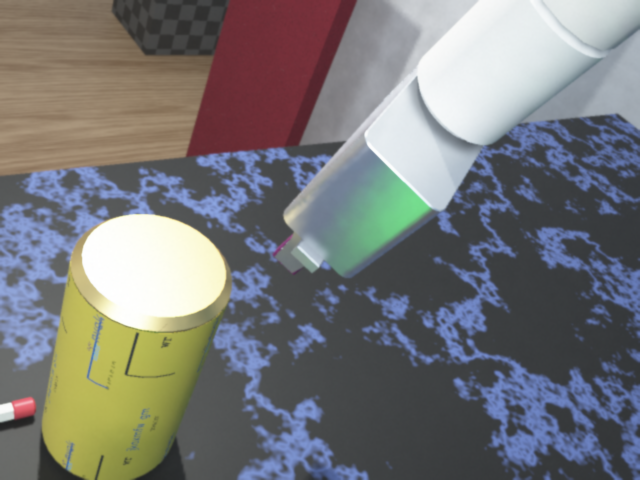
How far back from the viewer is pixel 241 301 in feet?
1.508

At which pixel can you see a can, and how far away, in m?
[131,344], 0.270 m

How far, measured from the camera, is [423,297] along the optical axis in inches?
20.81

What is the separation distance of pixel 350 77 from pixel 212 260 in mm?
1433

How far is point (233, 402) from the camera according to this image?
1.309 ft

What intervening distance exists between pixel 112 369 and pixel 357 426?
183mm

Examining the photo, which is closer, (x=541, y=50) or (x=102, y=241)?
(x=541, y=50)

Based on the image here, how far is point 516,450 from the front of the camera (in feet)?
1.468

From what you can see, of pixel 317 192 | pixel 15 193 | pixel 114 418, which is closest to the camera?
pixel 317 192

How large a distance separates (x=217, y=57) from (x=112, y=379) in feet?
4.166

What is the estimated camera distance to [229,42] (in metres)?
1.425

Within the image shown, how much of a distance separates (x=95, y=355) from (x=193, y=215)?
0.775ft

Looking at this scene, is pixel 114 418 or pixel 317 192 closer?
pixel 317 192

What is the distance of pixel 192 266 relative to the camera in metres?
0.292

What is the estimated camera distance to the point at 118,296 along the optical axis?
0.267 m

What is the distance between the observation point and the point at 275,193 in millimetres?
560

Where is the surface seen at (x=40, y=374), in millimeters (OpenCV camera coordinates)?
(-148, 71, 370)

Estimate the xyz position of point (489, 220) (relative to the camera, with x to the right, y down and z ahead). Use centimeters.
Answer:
(15.6, -1.8, 64.5)
